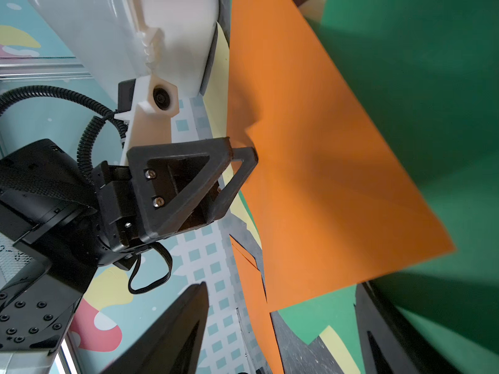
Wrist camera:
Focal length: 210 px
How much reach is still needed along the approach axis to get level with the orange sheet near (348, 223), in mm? 16 mm forward.
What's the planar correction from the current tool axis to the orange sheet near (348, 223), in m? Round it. Move 0.03 m right and 0.03 m up.
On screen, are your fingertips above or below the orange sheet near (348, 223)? In the picture, the fingertips are below the orange sheet near (348, 223).
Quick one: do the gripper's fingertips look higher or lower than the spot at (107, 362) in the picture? The gripper's fingertips are higher in the picture.
